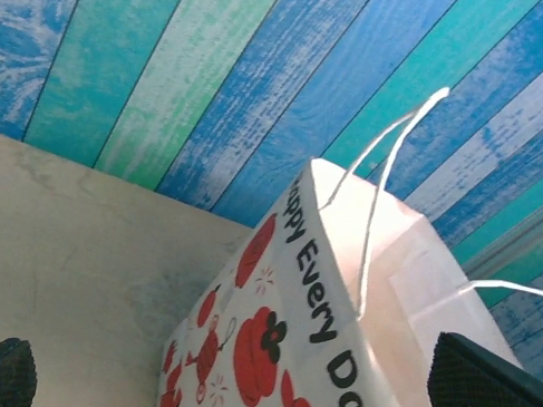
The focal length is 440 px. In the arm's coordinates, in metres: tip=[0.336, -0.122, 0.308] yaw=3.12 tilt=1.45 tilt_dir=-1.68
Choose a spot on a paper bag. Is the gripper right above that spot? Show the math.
Paper bag: pixel (285, 386)
Going straight down, the gripper lands: below the image
Gap right in the image ≈ 0.091 m
Gap up in the image ≈ 0.072 m
Image right, in the arm's axes = (cos(yaw), sin(yaw)) = (cos(3.12), sin(3.12)) = (-1.000, 0.022)
Image up, in the arm's axes = (-sin(yaw), cos(yaw)) = (-0.022, -1.000)
Move = gap right × image right + gap up × image up = 0.091 × (-1.000, 0.022) + 0.072 × (-0.022, -1.000) = (-0.093, -0.070) m
Goal = tip + move = (0.336, -0.122) + (-0.093, -0.070) = (0.243, -0.192) m
Length of the move = √((-0.093)² + (-0.070)²) = 0.116 m
Lined up (within 0.02 m)? 0.116 ≥ 0.02, so no
